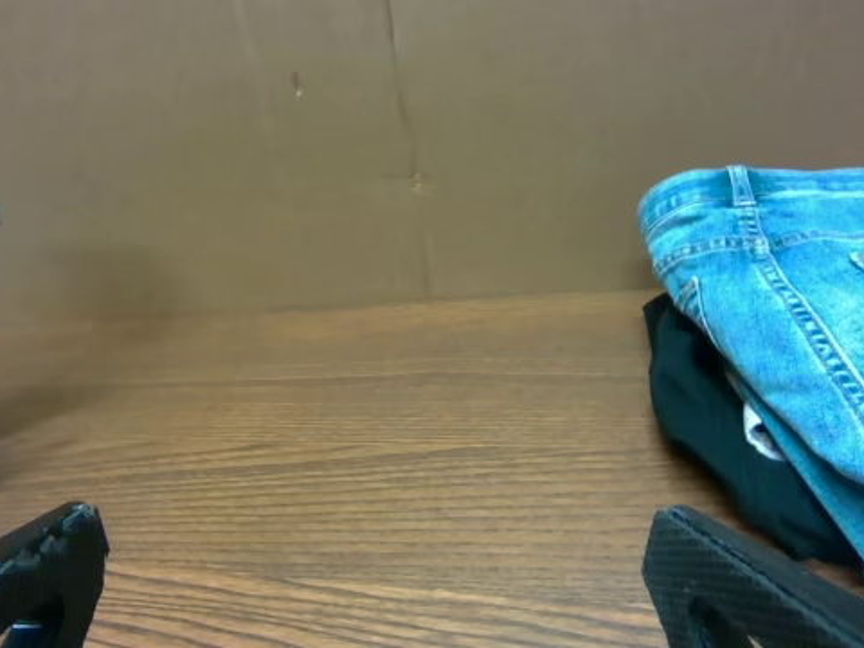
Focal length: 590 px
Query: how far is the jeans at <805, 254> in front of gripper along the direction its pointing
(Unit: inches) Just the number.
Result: 10.6
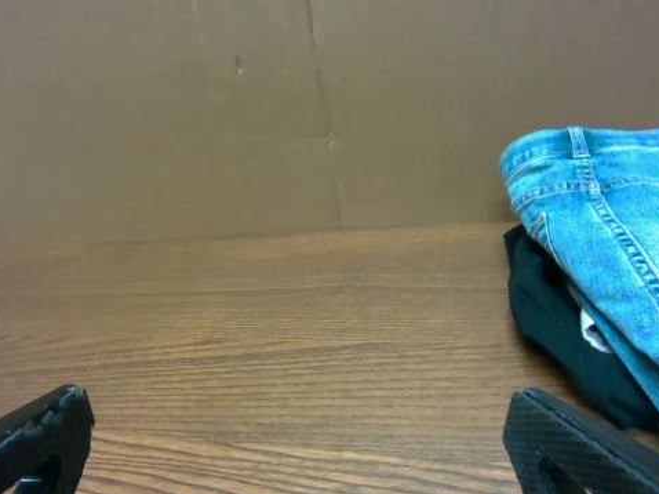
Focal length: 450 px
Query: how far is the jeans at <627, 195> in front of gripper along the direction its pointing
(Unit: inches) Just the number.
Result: 10.6
